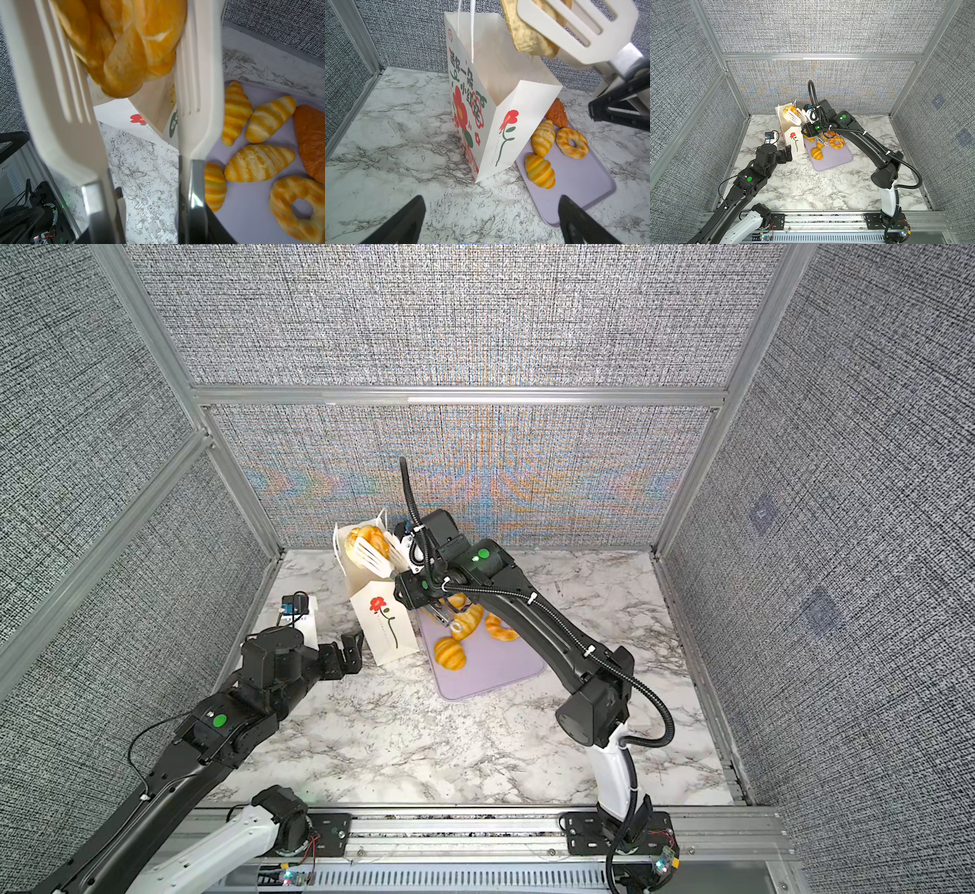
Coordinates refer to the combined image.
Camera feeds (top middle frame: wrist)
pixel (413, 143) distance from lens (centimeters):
38
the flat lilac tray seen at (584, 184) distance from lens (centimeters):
38
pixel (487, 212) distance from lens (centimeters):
31
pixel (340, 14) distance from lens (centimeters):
42
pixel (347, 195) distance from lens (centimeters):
29
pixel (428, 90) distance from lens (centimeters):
50
